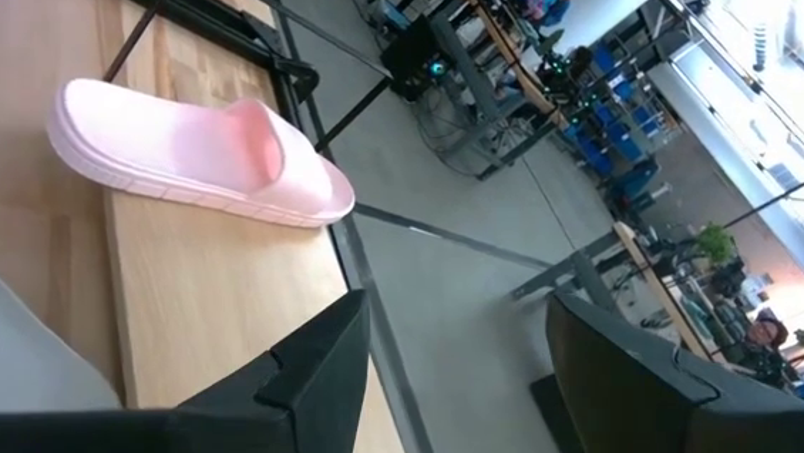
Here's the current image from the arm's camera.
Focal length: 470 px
- What's the biggest dimension of the pink slide at <226, 160>? Give it in cm. Digits only.
= 23.3
- I need the actual distance from the pink slide at <226, 160> to the light wooden board at <226, 277>, not the on-screen one. Give it in cm. Digits only.
= 9.6
- How far off is the light wooden board at <226, 277> from whoever took this picture? Give it in cm. Digits only.
= 34.1
- How far is the small green plant at <715, 240> from me, looking through this camera? Give it in cm. Digits only.
= 245.8
- camera to the pink slide at <226, 160> distance pls
Give it in cm. Digits only.
= 37.1
